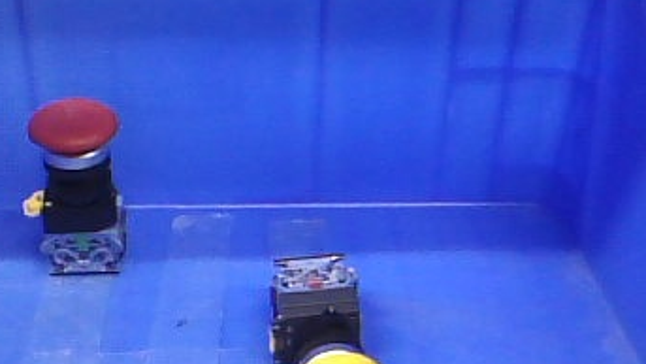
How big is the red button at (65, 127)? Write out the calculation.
Actual size ~ 3.5 cm
Opposite edges: (29, 127), (117, 127)
Apparent size = 117 - 29 = 88 px
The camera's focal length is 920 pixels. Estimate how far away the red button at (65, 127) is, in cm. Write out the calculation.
Depth = focal length * actual size / apparent size = 920 * 3.5 / 88 = 36.6 cm
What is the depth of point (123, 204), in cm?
43.8
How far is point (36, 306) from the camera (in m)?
0.383
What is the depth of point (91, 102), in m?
0.385
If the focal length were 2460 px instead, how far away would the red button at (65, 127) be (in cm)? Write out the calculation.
Depth = focal length * actual size / apparent size = 2460 * 3.5 / 88 = 97.8 cm
